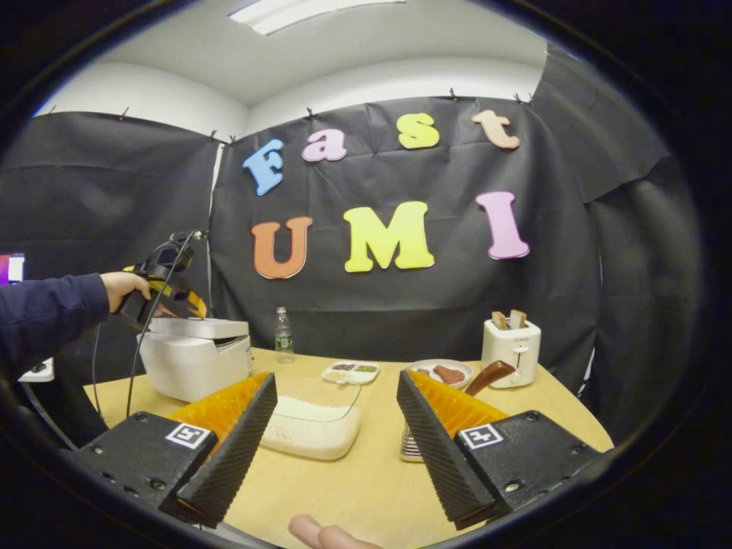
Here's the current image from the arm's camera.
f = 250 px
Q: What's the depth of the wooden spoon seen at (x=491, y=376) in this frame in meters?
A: 0.254
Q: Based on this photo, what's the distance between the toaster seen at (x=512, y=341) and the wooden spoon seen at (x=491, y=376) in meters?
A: 0.279
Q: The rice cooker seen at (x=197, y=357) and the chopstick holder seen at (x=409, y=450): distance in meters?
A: 0.446
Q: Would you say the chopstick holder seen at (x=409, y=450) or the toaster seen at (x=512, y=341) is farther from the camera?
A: toaster
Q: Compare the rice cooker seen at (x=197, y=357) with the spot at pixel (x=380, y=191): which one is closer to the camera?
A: rice cooker seen at (x=197, y=357)
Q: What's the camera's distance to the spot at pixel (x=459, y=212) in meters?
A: 0.886
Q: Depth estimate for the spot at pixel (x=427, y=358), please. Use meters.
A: 0.871
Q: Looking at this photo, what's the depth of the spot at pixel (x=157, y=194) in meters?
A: 0.982
